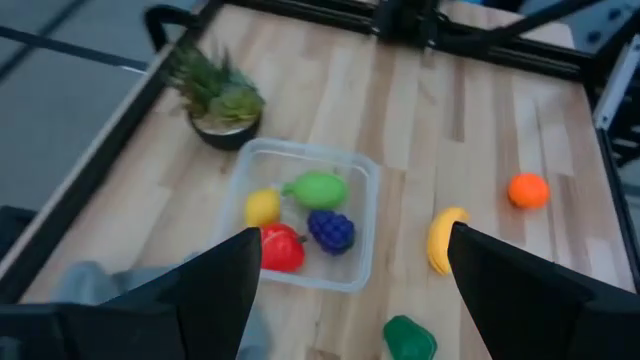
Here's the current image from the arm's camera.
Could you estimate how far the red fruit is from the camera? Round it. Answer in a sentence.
I'd say 14 in.
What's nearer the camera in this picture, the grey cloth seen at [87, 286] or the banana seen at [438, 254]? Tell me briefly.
The grey cloth.
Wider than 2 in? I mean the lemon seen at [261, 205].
No.
